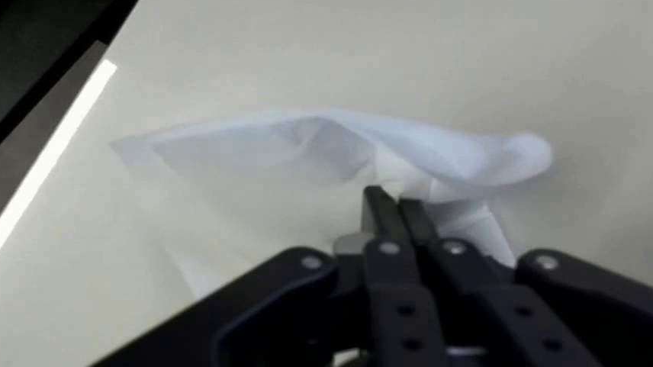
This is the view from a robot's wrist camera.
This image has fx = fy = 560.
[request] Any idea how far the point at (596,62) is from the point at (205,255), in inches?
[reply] 5.4 in
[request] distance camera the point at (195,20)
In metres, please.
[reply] 0.184 m
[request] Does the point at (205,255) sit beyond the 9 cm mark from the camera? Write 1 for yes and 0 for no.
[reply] 1
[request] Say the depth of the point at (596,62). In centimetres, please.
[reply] 17.6 cm
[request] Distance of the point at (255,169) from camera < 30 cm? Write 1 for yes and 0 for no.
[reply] 1
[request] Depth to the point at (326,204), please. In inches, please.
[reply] 6.9 in
